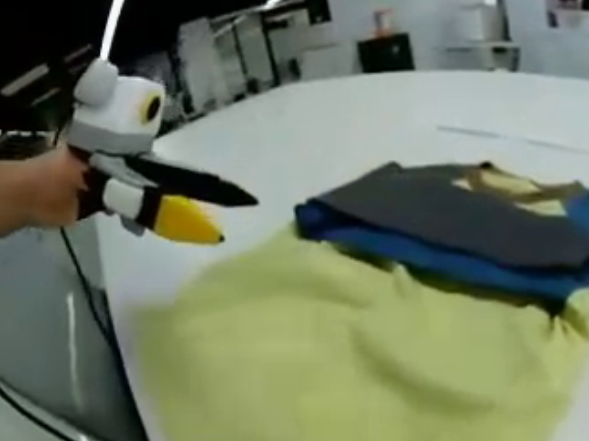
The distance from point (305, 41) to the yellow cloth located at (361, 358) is 17.0 ft.
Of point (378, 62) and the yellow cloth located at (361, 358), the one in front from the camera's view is the yellow cloth located at (361, 358).
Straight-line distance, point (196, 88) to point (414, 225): 19.1 ft.
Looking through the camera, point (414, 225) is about 1.1 ft away.
